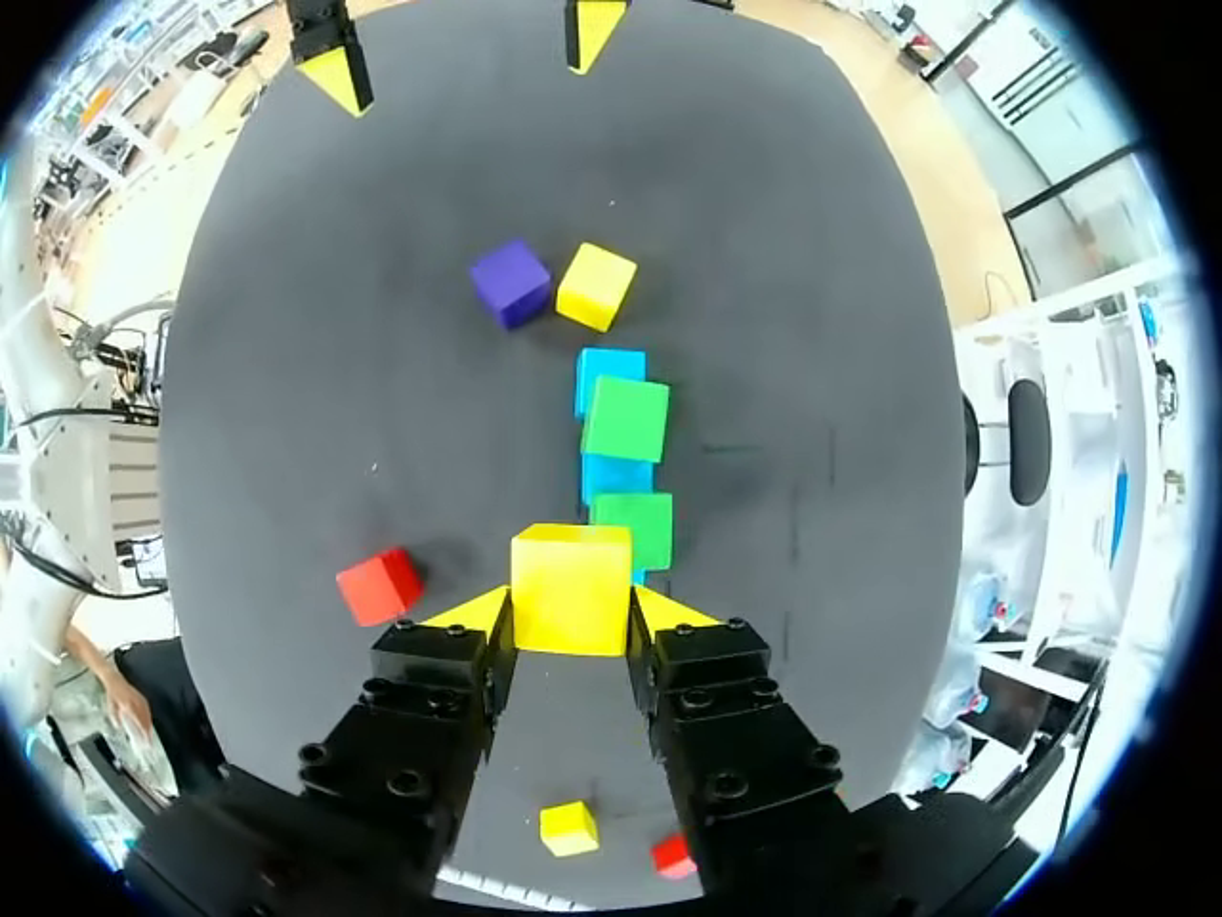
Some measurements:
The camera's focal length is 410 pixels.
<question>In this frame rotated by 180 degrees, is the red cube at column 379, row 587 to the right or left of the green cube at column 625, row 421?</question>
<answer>Right</answer>
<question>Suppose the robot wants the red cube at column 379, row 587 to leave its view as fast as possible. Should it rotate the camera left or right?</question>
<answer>Right</answer>
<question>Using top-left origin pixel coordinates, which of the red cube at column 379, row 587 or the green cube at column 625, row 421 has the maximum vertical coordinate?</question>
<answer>The red cube</answer>
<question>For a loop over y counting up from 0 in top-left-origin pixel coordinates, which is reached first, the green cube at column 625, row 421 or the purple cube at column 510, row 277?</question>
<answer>The purple cube</answer>
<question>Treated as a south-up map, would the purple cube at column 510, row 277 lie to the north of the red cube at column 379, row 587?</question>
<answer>No</answer>
